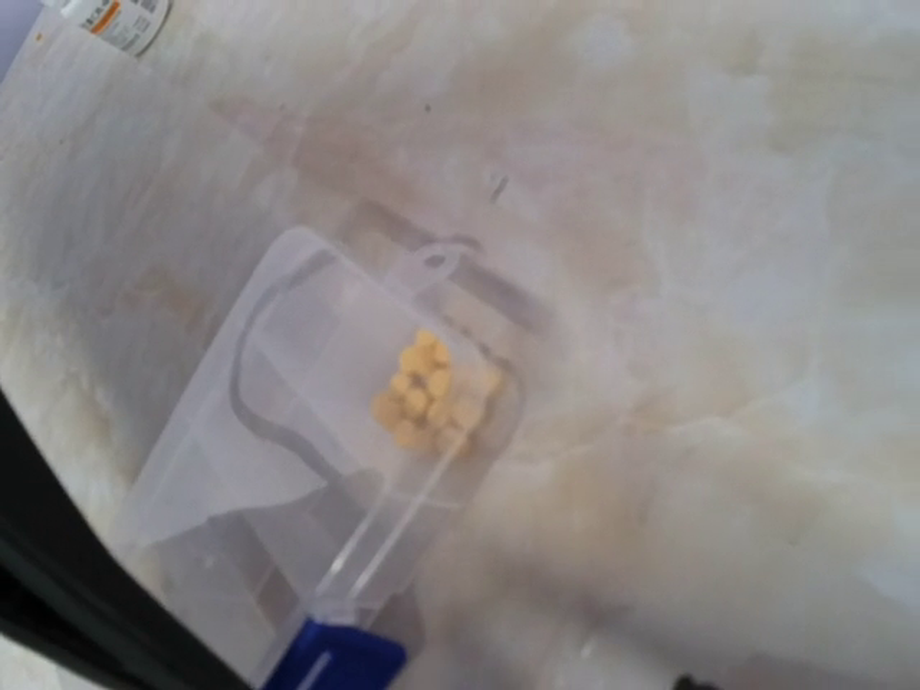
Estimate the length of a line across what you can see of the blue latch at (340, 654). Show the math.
True size ≈ 2.2 cm
Edges: (283, 654), (406, 654)
Size in the image = 406 - 283 = 123 px
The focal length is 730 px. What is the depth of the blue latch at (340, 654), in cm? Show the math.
Distance from the camera = focal length · true size / size in the image = 730 · 2.2 / 123 = 13.1 cm
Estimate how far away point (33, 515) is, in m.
0.102
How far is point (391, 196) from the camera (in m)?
0.169
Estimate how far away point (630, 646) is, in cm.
10.5
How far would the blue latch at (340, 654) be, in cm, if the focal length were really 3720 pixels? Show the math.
Distance from the camera = focal length · true size / size in the image = 3720 · 2.2 / 123 = 66.5 cm
